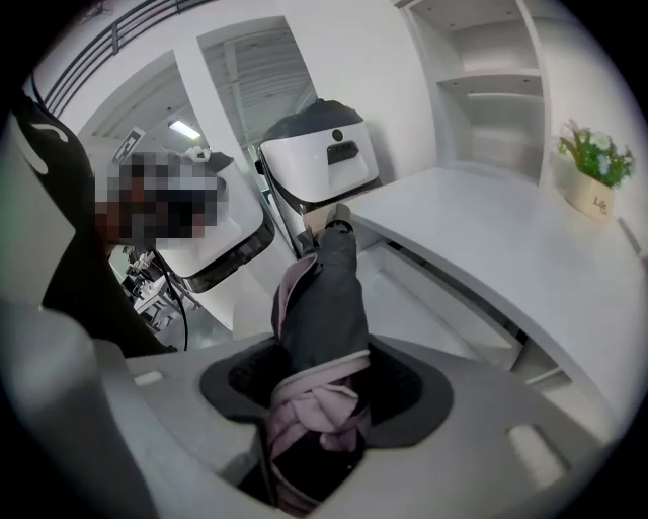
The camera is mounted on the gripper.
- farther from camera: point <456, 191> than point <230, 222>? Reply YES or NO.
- NO
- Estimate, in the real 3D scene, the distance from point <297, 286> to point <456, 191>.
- About 34 cm
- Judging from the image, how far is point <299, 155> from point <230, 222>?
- About 40 cm
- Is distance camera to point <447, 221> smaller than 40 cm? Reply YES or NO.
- YES
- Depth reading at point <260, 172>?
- About 88 cm
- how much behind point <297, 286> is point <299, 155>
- About 46 cm
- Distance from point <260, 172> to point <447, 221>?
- About 105 cm
